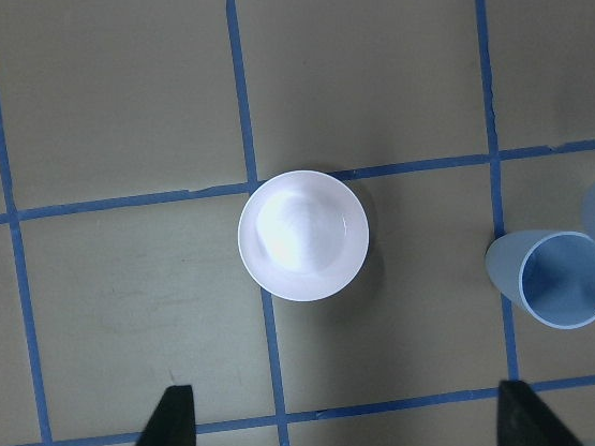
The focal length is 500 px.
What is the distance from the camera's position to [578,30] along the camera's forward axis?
1.580 ft

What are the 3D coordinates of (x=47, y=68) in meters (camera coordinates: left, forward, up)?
(0.244, 0.487, 0.152)

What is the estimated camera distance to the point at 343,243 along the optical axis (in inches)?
19.14

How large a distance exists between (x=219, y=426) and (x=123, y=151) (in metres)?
0.294

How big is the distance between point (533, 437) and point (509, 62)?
44.5 cm

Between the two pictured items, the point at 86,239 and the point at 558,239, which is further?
the point at 86,239

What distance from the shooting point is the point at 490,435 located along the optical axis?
51.2 cm

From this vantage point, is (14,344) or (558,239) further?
(14,344)

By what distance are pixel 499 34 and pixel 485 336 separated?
0.301m

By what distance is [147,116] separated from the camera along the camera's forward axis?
1.607 ft

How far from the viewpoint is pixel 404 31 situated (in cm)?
48.3

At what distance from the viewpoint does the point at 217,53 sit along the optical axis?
0.485 meters

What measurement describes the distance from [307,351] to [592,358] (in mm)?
292

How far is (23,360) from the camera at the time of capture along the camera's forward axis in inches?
20.00

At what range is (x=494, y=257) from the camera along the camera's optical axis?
1.543 ft

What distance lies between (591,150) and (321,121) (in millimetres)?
271

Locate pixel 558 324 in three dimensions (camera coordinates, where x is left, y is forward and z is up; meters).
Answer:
(-0.211, 0.401, -0.082)

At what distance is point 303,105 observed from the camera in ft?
1.602

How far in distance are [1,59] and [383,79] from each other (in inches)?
14.74

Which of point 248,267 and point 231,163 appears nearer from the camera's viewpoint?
point 248,267

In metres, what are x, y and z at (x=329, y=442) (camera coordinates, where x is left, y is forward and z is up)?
(-0.033, 0.513, -0.225)
